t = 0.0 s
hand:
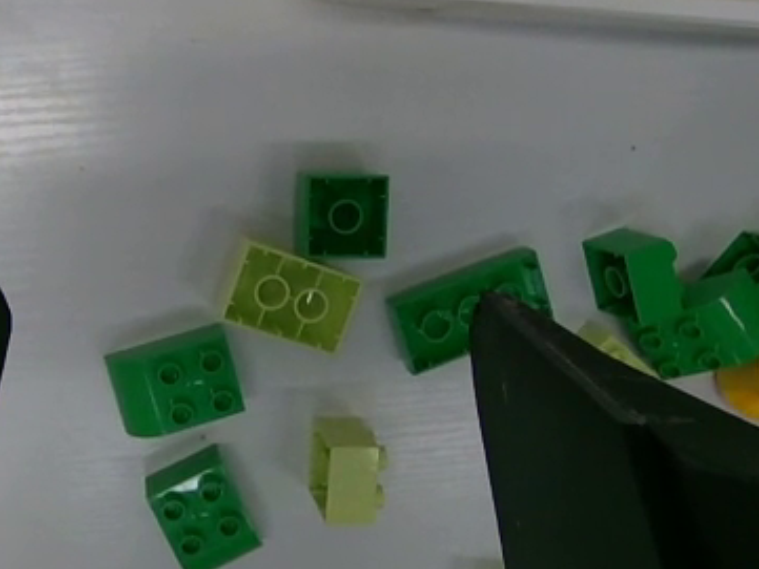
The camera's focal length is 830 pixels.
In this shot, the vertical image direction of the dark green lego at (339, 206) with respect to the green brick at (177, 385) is up.
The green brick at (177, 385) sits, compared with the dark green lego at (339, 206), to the left in the photo.
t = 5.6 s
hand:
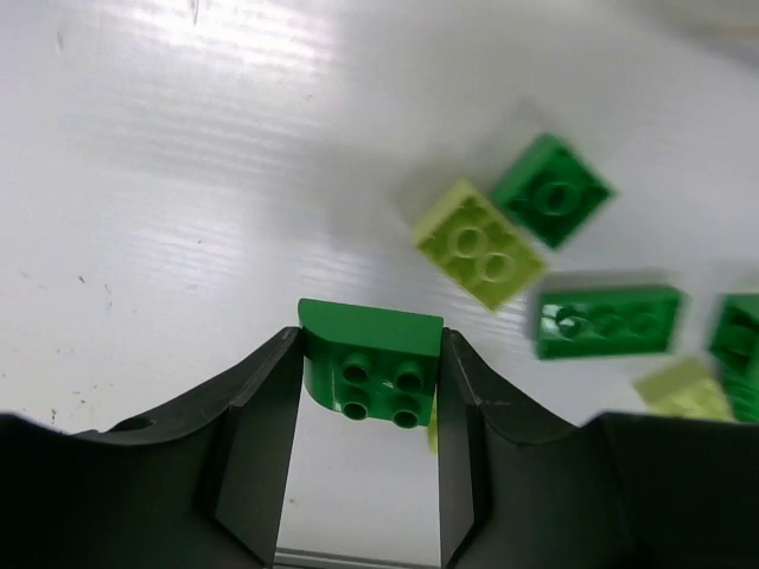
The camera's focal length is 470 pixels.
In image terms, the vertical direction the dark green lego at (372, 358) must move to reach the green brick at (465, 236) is up.
